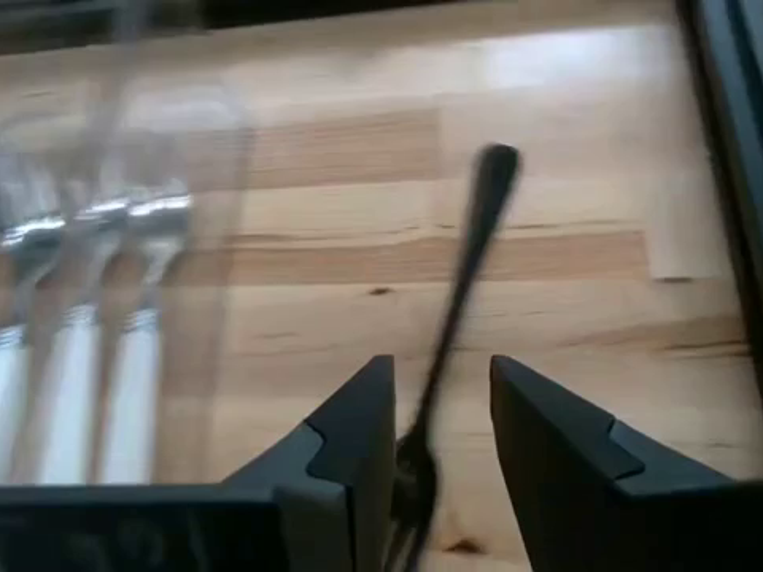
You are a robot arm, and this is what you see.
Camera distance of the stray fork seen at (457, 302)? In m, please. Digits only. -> 0.183
